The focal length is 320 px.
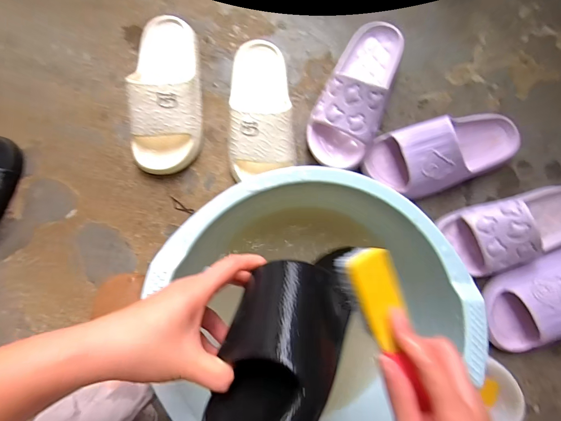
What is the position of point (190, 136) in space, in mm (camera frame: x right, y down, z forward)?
(-140, -115, 494)

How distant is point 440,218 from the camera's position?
513 millimetres

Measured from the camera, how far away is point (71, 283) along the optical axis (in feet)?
1.62

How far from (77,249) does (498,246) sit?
2.084ft

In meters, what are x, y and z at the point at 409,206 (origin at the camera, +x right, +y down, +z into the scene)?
(0.152, -0.004, 0.374)

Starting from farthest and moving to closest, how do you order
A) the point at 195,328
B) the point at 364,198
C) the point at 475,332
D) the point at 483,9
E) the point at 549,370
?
the point at 483,9
the point at 549,370
the point at 364,198
the point at 475,332
the point at 195,328

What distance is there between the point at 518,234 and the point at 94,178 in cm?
64.3

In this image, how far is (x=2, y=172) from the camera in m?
0.48

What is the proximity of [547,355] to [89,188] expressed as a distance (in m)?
0.77

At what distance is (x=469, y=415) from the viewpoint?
0.721 ft

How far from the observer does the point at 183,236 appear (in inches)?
14.13

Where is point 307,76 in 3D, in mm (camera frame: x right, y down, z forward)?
(46, -228, 543)

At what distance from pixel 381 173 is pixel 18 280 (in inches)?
23.42

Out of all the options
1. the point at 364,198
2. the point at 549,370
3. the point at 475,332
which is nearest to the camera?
the point at 475,332

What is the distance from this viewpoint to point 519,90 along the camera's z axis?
552 millimetres

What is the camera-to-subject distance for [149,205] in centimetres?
51.0

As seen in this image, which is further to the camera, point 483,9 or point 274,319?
point 483,9

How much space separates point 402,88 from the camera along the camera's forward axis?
556 mm

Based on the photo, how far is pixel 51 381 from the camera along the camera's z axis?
0.20 metres

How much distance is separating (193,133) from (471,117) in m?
0.46

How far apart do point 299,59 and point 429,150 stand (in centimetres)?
26.4

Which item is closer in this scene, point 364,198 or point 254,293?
point 254,293

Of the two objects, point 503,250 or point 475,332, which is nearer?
point 475,332
